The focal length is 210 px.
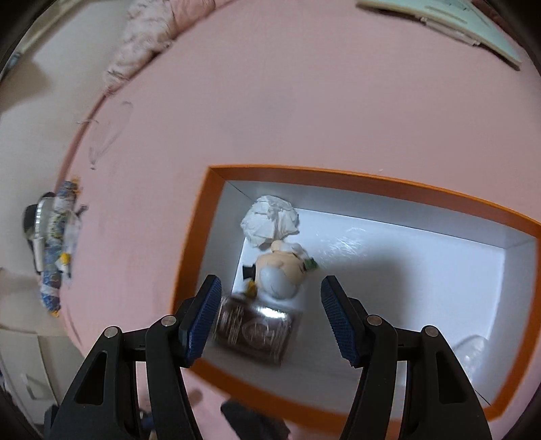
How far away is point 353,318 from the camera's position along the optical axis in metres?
0.076

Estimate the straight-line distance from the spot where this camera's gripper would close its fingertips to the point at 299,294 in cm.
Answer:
3.2

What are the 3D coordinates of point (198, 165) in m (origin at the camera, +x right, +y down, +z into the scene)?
(-0.080, -0.071, 0.221)

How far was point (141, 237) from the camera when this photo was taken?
23.6cm

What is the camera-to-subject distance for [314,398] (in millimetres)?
122

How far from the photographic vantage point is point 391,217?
0.121 m

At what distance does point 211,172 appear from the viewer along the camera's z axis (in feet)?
0.411

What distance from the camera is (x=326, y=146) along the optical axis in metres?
0.169

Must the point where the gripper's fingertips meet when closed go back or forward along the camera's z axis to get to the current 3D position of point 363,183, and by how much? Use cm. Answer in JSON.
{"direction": "back", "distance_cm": 3.5}

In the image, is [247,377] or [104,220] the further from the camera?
[104,220]

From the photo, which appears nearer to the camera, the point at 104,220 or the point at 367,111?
the point at 367,111

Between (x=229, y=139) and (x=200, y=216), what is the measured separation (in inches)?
4.85

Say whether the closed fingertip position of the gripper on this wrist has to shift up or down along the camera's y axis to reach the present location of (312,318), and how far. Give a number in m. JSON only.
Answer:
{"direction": "down", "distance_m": 0.031}

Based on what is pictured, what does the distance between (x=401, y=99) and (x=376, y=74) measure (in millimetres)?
47

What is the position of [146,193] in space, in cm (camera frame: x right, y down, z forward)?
(-17.2, -4.7, 25.2)

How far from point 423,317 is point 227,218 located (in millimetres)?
164

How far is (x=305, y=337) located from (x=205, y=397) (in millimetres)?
132

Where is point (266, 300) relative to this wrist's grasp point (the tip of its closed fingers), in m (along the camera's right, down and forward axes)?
(-0.003, 0.019, 0.024)

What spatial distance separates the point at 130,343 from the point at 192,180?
188 millimetres

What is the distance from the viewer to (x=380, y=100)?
0.516ft

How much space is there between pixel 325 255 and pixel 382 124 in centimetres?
13.0

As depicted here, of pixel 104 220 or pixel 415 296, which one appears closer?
pixel 415 296

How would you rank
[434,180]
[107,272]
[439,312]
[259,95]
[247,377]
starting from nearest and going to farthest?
[439,312]
[434,180]
[247,377]
[259,95]
[107,272]

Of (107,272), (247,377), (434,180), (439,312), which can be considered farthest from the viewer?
(107,272)

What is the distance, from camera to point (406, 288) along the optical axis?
12.0cm

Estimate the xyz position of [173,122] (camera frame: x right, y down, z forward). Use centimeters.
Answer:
(-14.9, -16.4, 27.2)

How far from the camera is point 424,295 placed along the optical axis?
0.371 ft
